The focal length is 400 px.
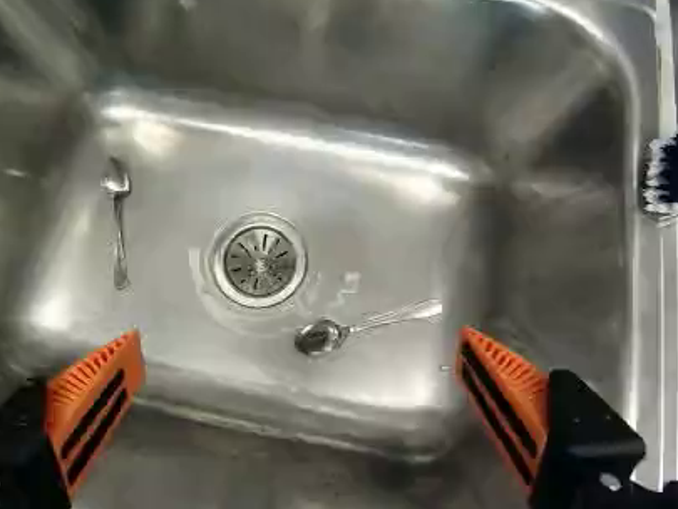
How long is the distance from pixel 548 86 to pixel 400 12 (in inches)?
5.79

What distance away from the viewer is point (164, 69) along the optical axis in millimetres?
431

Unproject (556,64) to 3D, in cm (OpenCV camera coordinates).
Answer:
(18.2, -16.1, 35.4)

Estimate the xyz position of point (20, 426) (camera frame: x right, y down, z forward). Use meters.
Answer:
(-0.094, 0.051, 0.109)

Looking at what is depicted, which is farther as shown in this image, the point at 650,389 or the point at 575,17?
the point at 575,17

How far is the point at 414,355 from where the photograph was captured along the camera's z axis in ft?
1.515

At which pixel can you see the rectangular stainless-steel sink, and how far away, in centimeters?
[365, 190], 49.2 centimeters

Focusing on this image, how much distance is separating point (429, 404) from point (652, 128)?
317mm

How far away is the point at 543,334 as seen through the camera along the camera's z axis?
35.8 centimetres

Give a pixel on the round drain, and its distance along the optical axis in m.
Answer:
(258, 258), 0.471 m

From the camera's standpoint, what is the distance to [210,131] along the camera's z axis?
483 mm

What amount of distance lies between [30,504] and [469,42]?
41.6 cm

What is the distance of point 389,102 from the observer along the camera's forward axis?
444mm

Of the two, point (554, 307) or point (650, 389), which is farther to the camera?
point (554, 307)

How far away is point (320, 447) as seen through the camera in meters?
0.424

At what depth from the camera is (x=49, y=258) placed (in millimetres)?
434

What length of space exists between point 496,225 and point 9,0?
0.532 m

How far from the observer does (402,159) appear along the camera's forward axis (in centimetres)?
49.4

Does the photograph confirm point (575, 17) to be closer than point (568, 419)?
No
